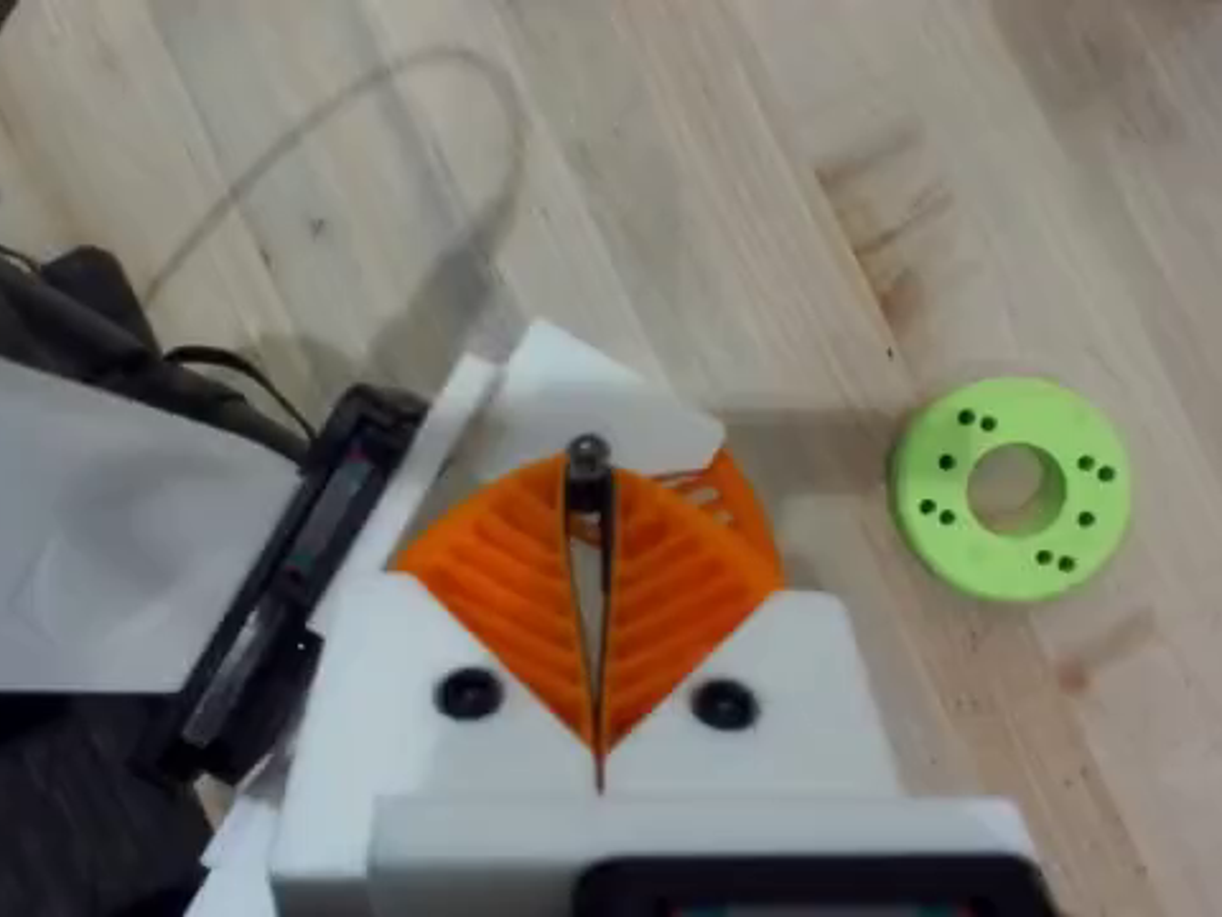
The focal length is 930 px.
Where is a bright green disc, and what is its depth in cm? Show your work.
Location: (1019, 564)
Edge pixels: (892, 489), (1129, 489)
Size in the image = 1129 - 892 = 237 px
Real size ≈ 9.0 cm
Distance = focal length × real size / size in the image = 930 × 9.0 / 237 = 35.3 cm
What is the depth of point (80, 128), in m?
0.411
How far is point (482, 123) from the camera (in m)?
0.396
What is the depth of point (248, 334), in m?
0.407
